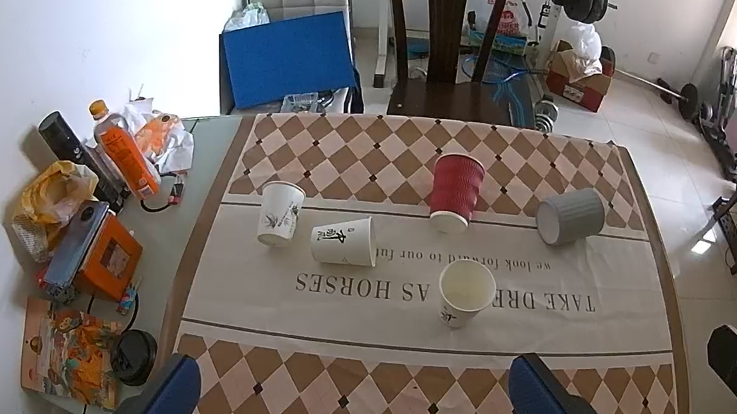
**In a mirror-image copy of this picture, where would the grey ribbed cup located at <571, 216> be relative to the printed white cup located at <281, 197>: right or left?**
left

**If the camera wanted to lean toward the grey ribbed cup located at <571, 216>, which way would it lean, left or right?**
right

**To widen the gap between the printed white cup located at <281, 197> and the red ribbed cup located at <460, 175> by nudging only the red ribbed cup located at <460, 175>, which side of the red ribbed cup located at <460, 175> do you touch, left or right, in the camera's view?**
left

